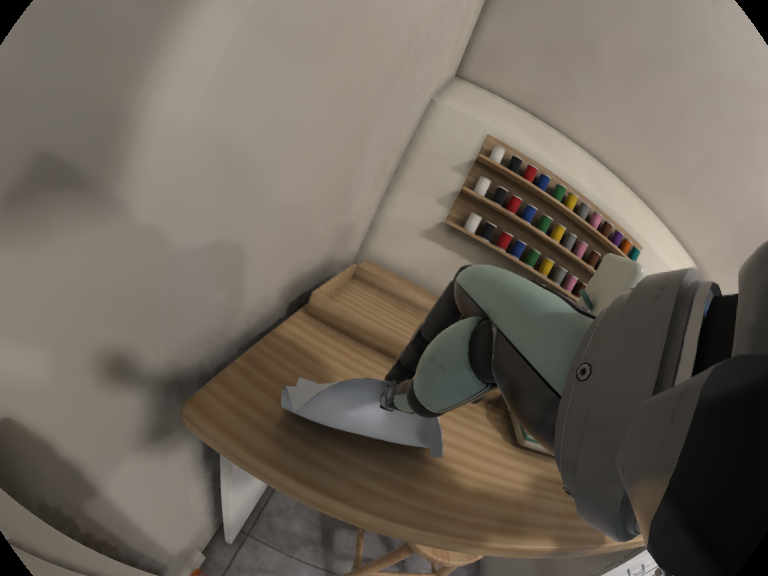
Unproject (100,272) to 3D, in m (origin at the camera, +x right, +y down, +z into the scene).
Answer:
(-0.145, -0.008, 0.086)

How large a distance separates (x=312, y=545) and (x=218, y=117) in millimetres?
1051

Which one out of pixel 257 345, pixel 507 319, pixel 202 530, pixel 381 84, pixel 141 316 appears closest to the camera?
pixel 507 319

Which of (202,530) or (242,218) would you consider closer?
(242,218)

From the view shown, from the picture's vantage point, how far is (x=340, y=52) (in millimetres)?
178

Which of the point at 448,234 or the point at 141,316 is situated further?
the point at 448,234

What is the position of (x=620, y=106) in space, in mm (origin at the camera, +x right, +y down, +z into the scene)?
(734, -563, 484)

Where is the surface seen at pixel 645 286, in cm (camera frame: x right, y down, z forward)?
(5.3, 0.0, 3.8)

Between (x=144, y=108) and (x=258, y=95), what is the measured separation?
8.4cm

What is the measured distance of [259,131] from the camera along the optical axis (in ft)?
0.524

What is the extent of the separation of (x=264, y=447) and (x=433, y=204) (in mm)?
629

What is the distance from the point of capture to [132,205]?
3.65 inches

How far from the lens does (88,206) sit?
0.066 meters

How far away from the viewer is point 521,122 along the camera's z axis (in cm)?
62.7

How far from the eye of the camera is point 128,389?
0.416 feet

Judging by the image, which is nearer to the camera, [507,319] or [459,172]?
[507,319]

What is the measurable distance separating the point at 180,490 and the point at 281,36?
51.8 centimetres

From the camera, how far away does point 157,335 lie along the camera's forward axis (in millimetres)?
149

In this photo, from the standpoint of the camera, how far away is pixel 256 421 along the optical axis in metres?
0.185

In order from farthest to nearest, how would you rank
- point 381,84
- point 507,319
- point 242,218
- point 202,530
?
point 202,530, point 381,84, point 242,218, point 507,319

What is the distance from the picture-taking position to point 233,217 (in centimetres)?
18.6

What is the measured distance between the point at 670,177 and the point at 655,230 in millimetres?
215

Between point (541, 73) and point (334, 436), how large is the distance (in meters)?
1.000
